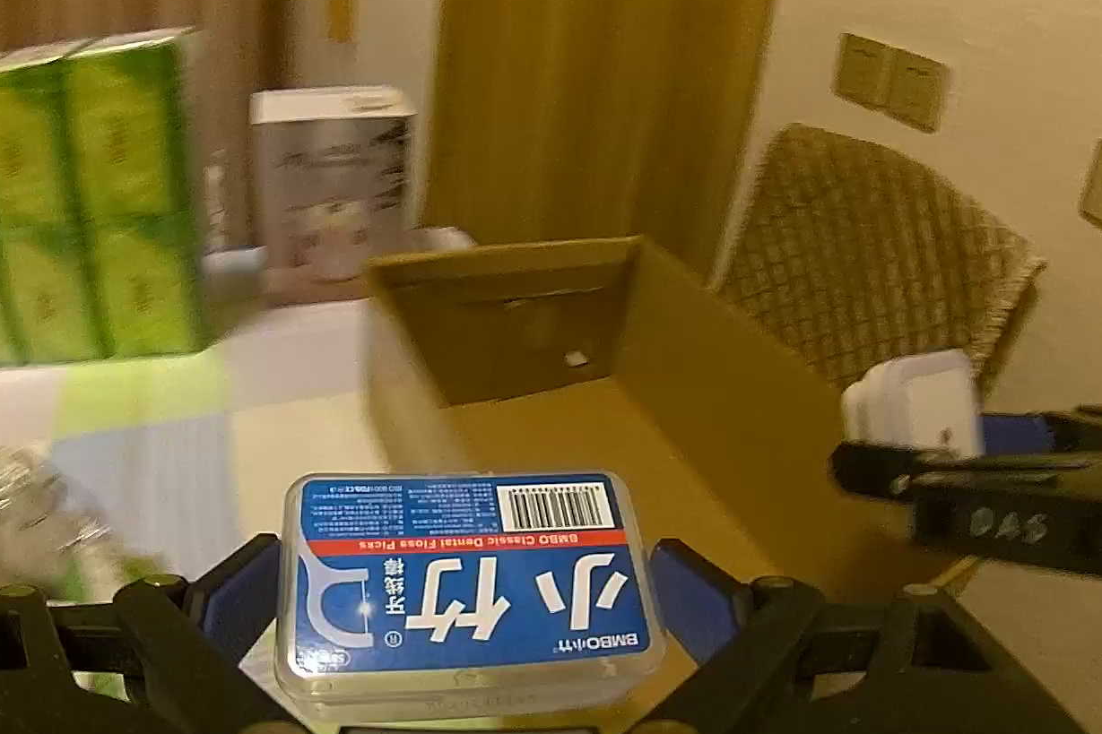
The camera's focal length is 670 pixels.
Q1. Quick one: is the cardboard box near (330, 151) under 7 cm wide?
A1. No

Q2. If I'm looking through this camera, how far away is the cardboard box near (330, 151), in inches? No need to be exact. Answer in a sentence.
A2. The distance between the lens and the cardboard box near (330, 151) is 21 in.

